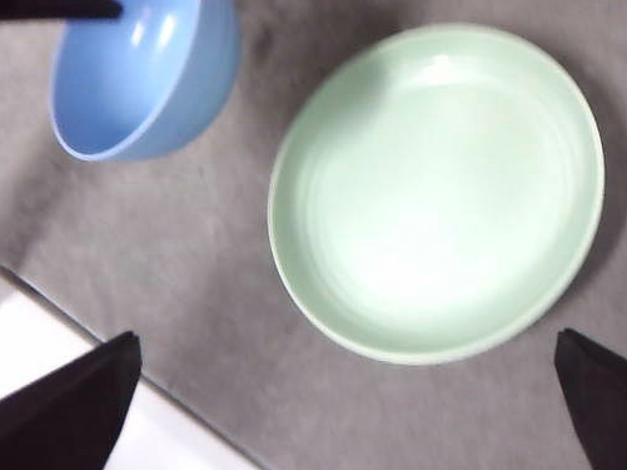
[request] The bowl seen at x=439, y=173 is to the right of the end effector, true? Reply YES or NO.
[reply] YES
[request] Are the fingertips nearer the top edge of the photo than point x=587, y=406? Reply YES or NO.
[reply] YES
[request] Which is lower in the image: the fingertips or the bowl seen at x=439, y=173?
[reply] the fingertips
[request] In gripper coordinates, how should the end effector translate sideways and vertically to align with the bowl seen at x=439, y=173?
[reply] right: 55 mm, down: 28 mm
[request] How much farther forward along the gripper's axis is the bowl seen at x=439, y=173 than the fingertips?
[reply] 220 mm
